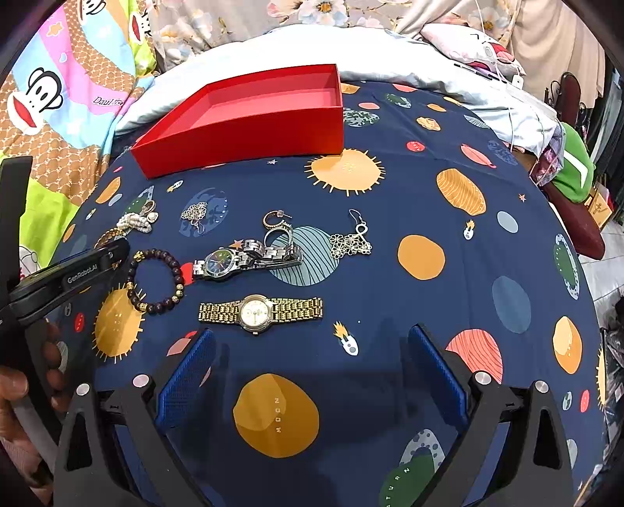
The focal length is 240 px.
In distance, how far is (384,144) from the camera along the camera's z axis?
0.22 metres

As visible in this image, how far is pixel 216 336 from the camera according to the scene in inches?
5.33

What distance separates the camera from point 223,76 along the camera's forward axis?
0.38 metres

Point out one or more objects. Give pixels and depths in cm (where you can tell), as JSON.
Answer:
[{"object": "silver watch", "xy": [246, 259], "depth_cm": 15.8}, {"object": "dark bead bracelet", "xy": [156, 281]}, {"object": "gold watch", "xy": [259, 310], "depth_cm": 13.6}]

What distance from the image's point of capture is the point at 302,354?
12.6cm

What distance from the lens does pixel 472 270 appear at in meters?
0.14

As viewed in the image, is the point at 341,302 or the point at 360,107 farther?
the point at 360,107

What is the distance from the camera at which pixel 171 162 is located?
219mm

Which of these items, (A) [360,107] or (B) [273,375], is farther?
(A) [360,107]

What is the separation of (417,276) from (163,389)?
0.481 ft

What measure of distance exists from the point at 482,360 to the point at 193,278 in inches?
7.80

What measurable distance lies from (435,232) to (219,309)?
0.16 meters

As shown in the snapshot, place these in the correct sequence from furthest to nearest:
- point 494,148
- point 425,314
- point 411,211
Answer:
point 494,148
point 411,211
point 425,314

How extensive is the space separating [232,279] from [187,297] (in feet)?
0.12

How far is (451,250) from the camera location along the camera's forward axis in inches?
5.98

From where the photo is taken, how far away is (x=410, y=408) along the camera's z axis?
103 mm

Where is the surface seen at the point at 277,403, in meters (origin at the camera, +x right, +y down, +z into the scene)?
(-0.019, 0.074, 0.111)

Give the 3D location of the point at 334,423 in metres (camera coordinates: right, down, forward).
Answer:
(0.011, 0.082, 0.104)
